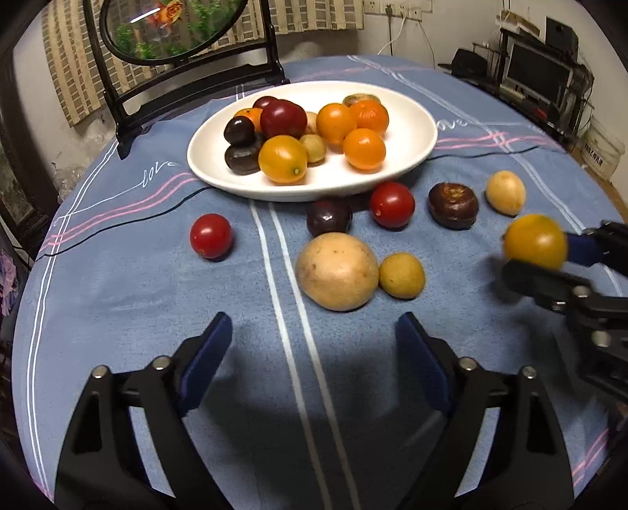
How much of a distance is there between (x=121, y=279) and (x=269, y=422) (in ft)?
0.54

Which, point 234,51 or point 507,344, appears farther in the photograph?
point 234,51

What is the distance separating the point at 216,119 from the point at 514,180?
323mm

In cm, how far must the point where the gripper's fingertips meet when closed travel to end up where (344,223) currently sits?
5.8

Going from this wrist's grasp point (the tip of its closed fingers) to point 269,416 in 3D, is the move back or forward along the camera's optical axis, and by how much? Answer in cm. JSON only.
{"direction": "back", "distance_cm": 3.2}

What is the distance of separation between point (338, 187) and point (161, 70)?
1.01 metres

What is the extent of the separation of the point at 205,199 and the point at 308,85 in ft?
0.77

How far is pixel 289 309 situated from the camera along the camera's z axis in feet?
0.44

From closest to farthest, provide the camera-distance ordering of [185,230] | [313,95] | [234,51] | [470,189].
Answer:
[470,189] → [185,230] → [313,95] → [234,51]

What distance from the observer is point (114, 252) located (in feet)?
0.57

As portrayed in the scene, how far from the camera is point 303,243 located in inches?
6.44

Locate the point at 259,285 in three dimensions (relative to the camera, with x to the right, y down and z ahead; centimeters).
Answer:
(-3.4, 2.3, 14.7)

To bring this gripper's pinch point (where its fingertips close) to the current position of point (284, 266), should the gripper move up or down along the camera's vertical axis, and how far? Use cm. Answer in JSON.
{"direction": "up", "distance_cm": 2.3}

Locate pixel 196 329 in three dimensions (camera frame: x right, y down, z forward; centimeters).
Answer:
(-7.2, 5.0, 13.0)

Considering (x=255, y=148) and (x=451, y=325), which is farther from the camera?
(x=255, y=148)

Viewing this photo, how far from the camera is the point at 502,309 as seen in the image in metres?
0.12

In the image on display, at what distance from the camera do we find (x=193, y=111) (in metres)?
0.37

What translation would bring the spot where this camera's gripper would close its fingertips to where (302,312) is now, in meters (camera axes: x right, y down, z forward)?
(-0.006, 0.001, 0.002)

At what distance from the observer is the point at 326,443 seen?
88mm

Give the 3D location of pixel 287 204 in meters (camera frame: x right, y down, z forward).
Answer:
(-0.019, -0.032, 0.172)

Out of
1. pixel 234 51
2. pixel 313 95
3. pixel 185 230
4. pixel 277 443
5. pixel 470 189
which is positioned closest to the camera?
pixel 277 443

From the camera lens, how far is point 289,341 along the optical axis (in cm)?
12.3

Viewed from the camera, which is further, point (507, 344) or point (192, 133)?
point (192, 133)

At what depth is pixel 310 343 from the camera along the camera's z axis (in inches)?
4.78

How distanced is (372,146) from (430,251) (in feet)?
0.30

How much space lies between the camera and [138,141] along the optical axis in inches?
13.79

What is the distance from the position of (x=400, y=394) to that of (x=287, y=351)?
64 millimetres
